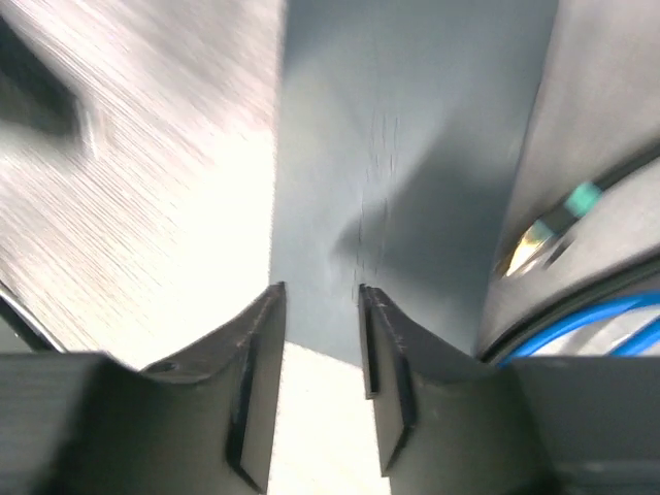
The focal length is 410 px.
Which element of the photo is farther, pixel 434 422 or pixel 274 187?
pixel 274 187

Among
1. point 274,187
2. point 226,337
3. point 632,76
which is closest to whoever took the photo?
point 226,337

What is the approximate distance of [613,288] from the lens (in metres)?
0.16

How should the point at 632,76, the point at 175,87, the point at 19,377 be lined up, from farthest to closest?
the point at 175,87 > the point at 632,76 > the point at 19,377

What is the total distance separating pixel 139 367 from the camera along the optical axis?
310 mm

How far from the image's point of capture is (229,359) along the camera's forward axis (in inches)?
3.09

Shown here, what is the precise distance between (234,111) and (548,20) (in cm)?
15.0

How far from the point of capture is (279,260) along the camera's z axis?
203 mm

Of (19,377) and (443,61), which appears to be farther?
(443,61)

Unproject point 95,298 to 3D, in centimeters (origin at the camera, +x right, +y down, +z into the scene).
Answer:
(-18.5, 4.0, 31.3)

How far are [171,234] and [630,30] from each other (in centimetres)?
25.0

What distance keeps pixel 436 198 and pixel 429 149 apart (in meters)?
0.02

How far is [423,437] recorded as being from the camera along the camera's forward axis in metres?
0.06

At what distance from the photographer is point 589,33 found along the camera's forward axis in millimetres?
145

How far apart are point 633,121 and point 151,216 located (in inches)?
10.20

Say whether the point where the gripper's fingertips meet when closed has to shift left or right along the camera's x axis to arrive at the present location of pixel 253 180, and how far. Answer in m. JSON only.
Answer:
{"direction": "left", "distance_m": 0.041}

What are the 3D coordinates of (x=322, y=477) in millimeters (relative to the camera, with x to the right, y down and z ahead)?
(-6, 148, 257)

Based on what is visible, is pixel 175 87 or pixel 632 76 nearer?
pixel 632 76

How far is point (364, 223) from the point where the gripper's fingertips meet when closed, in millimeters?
41

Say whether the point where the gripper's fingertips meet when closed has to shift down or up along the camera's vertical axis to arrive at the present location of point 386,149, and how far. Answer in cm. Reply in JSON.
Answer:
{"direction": "up", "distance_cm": 5.8}

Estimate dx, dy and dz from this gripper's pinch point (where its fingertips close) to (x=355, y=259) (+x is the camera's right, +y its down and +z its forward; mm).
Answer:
(13, -13, 31)

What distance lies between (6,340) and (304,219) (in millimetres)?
372

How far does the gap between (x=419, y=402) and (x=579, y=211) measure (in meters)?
0.14

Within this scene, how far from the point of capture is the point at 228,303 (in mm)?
254

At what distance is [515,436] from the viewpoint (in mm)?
37

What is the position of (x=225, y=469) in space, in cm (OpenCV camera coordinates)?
(-2.0, 4.1, 7.4)

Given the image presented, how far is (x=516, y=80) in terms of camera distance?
0.516 feet
